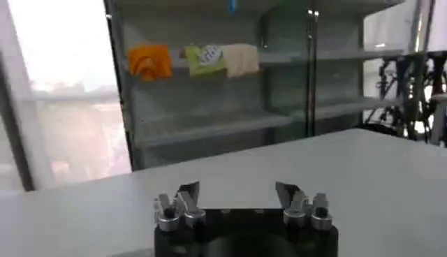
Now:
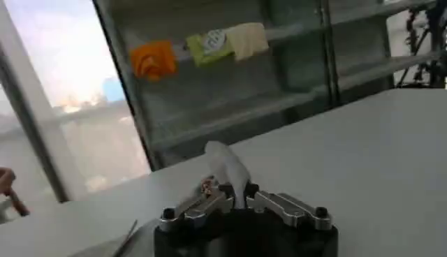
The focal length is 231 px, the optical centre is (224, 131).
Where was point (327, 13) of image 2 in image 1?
[314, 49]
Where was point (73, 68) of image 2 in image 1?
[64, 52]
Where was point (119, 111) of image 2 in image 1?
[104, 102]
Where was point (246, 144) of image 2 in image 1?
[228, 157]
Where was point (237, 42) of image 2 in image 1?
[231, 60]
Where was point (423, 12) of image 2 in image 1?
[393, 62]
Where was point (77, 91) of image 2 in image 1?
[63, 75]
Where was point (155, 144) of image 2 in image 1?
[138, 142]
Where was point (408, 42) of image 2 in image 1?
[378, 86]
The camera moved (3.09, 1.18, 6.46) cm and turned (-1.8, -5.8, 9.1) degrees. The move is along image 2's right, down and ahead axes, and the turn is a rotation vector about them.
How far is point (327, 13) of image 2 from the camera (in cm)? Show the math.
In image 1: (314, 49)
Lens distortion: small
Corrected for the turn = (314, 49) rotated by (1.8, 5.8, -9.1) degrees = (328, 21)
Shift in y = 21 - 13 = 8 px, too small to triangulate
Depth ~ 107.1 cm
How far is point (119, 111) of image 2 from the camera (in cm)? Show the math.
In image 1: (104, 102)
Lens distortion: small
Corrected for the turn = (104, 102) rotated by (1.8, 5.8, -9.1) degrees = (128, 113)
Shift in x = 128 - 119 = 9 px, too small to triangulate
Depth ~ 154.4 cm
